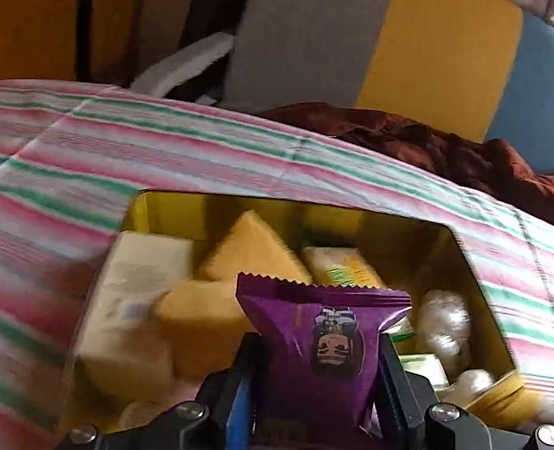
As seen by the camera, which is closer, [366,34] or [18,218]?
[18,218]

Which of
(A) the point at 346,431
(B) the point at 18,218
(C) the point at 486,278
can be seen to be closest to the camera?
(A) the point at 346,431

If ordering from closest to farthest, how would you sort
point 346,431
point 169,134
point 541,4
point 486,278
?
point 346,431
point 486,278
point 169,134
point 541,4

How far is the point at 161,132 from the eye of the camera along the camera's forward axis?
1.448 ft

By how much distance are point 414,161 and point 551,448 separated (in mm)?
679

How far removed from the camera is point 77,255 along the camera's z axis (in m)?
0.278

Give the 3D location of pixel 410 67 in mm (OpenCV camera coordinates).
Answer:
(350, -436, 865)

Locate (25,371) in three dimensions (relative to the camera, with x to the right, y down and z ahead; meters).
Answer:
(-0.181, 0.098, 0.193)

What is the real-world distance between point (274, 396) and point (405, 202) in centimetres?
36.6

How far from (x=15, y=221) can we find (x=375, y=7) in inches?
37.01

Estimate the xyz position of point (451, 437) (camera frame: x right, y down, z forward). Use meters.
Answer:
(0.037, 0.046, 0.062)

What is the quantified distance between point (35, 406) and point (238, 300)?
18.8 cm

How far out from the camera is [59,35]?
2.645 feet

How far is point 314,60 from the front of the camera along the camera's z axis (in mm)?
916

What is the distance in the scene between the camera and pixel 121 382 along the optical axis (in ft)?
0.574

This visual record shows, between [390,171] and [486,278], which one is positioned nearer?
[486,278]

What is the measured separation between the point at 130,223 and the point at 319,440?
0.219 m

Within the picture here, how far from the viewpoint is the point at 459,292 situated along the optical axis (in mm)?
271

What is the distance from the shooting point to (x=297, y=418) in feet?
0.292

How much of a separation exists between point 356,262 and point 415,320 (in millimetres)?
70

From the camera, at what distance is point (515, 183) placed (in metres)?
0.671

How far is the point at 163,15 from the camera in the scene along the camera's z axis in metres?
1.185

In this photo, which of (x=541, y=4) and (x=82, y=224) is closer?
(x=82, y=224)
